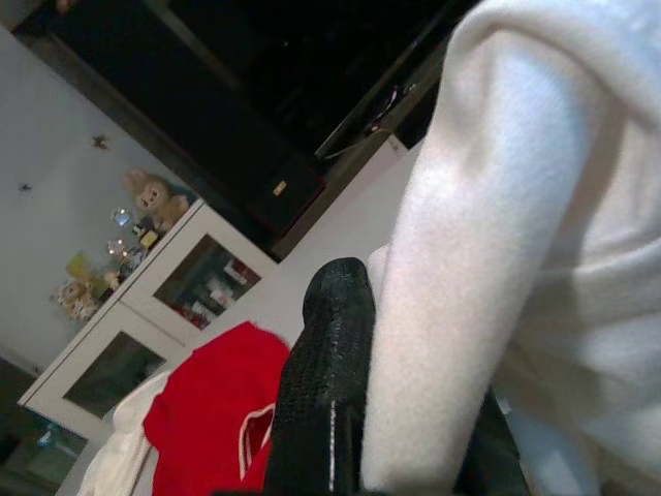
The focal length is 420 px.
the spot at <170, 308> depth value = 46.5 inches
distance camera to the spot at <579, 230> = 2.4 inches
depth to the spot at <225, 336> = 26.6 inches
distant one of the spot at <132, 395>, the spot at <621, 225> = The spot at <132, 395>
the spot at <175, 466> depth estimate = 18.9 inches
